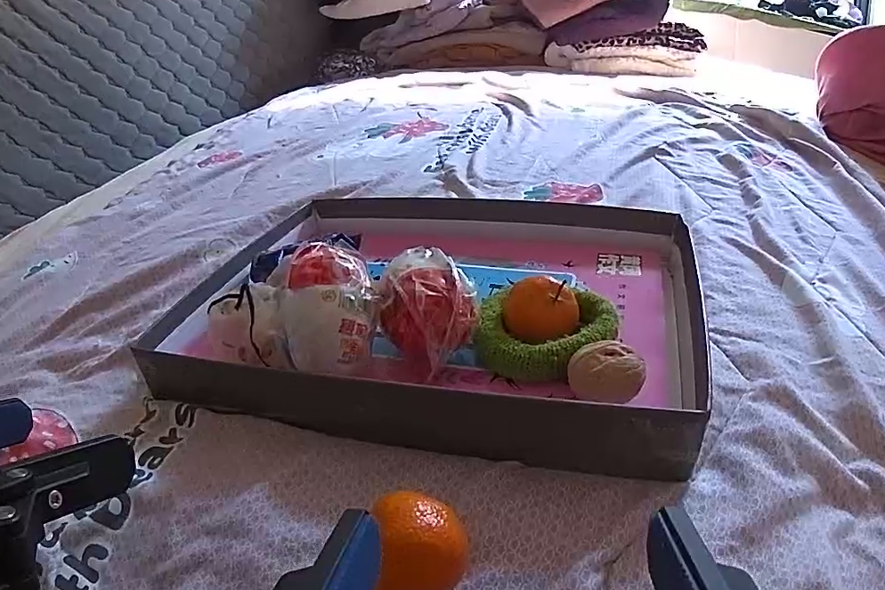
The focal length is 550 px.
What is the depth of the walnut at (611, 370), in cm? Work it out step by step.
Actual size ≈ 3.6 cm
Endpoints: (566, 367), (647, 374)
Size in the image = √((647 - 566)² + (374 - 367)²) = 81 px
Distance from the camera = focal length × actual size / size in the image = 550 × 3.6 / 81 = 24.4 cm
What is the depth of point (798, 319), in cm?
31.8
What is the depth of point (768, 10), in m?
2.127
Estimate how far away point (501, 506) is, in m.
0.213
